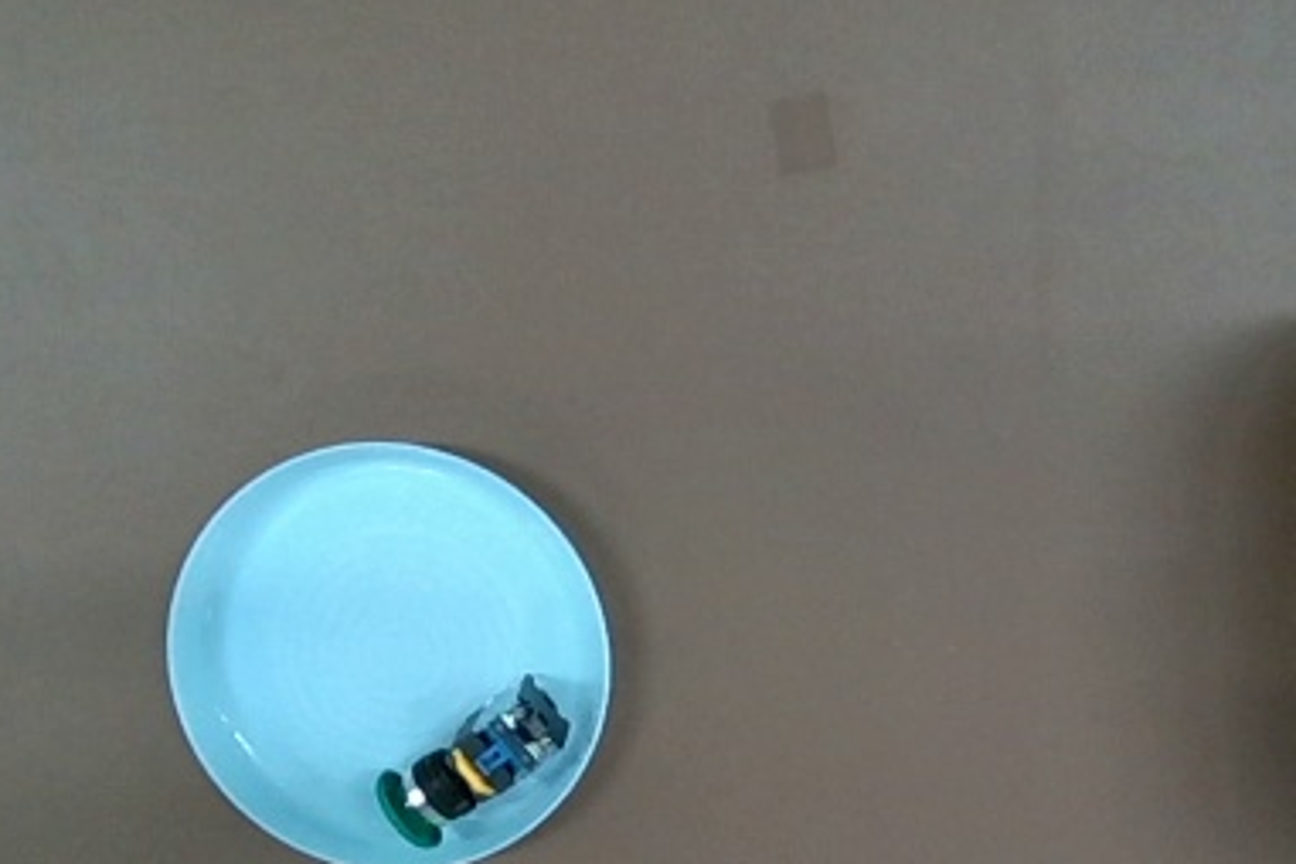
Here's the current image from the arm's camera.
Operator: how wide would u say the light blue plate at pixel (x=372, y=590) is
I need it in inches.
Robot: 7.2
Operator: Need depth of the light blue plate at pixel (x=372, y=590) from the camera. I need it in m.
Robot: 0.558
